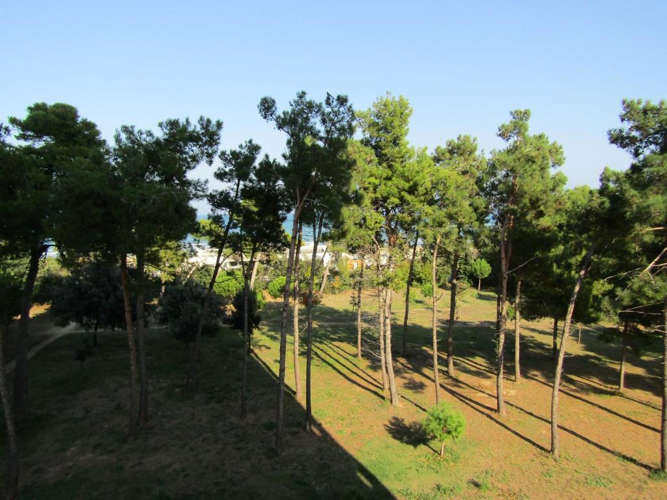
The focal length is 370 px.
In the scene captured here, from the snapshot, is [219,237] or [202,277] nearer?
[219,237]

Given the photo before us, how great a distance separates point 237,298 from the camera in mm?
28969

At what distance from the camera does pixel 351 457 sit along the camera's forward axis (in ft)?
46.2

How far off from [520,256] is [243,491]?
18.6 metres

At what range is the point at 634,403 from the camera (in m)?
20.2

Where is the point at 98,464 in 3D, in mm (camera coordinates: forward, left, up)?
(13336, 8380, -7659)

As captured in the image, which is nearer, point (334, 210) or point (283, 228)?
point (334, 210)

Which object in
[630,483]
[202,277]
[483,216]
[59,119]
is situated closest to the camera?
[630,483]

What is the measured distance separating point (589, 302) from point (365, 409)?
15.2 meters

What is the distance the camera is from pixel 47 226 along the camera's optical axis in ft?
41.8

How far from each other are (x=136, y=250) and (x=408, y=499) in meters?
12.5

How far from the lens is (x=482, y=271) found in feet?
164

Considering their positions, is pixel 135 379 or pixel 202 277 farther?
pixel 202 277

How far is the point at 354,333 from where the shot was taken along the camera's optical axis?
35938mm

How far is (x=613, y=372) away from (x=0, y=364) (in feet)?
107

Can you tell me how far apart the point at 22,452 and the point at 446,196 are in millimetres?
20201

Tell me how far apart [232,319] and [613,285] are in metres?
24.4

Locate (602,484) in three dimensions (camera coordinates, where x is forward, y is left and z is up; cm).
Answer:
(1261, -909, -792)

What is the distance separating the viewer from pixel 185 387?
20984mm

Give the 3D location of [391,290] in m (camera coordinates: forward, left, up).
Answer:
(19.56, -3.02, -2.13)

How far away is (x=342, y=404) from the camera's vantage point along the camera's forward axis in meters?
19.3

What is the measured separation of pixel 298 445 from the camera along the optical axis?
14.9 m

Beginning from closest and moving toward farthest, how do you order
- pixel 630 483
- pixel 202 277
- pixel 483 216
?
pixel 630 483 < pixel 483 216 < pixel 202 277
